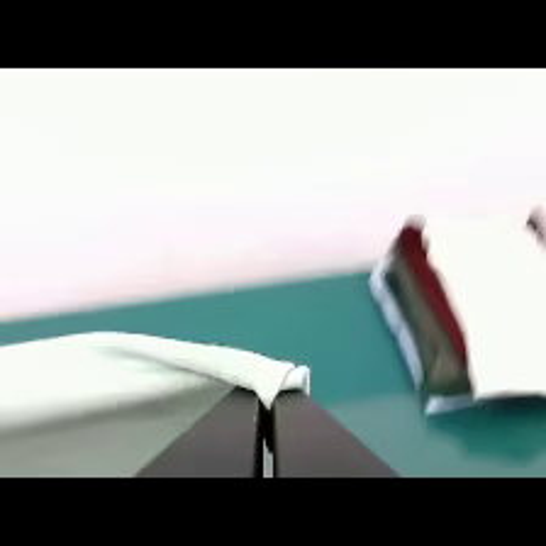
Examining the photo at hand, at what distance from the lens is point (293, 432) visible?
0.12m

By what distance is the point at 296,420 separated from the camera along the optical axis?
12.8cm

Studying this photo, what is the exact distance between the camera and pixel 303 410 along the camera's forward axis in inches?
5.25

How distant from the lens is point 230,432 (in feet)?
0.40

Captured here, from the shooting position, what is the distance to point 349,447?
114mm

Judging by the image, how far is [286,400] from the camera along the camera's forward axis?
14.1 cm

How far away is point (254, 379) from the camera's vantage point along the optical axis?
0.504ft
